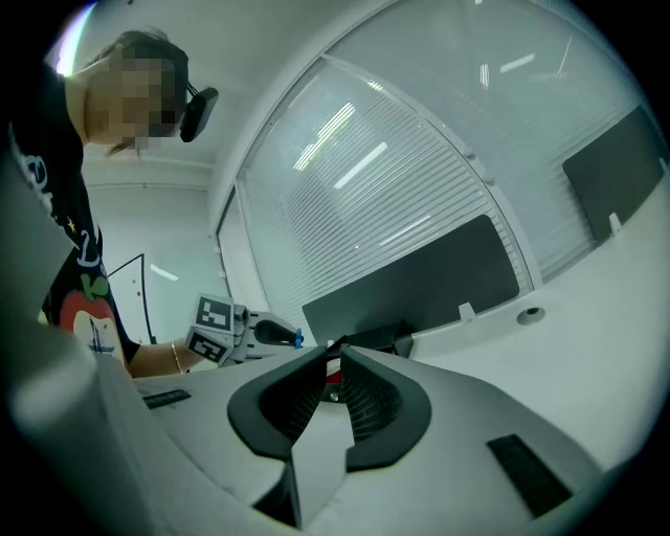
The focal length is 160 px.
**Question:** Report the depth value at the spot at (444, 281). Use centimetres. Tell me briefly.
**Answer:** Looking through the camera, the spot at (444, 281) is about 38.4 cm away.

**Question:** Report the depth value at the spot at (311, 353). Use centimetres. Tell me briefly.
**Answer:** Looking through the camera, the spot at (311, 353) is about 9.8 cm away.

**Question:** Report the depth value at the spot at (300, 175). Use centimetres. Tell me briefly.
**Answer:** Looking through the camera, the spot at (300, 175) is about 73.7 cm away.

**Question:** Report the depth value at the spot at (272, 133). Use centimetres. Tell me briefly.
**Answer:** Looking through the camera, the spot at (272, 133) is about 89.3 cm away.

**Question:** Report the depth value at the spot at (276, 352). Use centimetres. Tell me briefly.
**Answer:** Looking through the camera, the spot at (276, 352) is about 23.2 cm away.

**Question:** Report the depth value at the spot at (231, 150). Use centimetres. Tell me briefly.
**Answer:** Looking through the camera, the spot at (231, 150) is about 132.9 cm away.

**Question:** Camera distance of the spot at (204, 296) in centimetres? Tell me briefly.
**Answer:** The distance between the lens and the spot at (204, 296) is 20.1 cm.

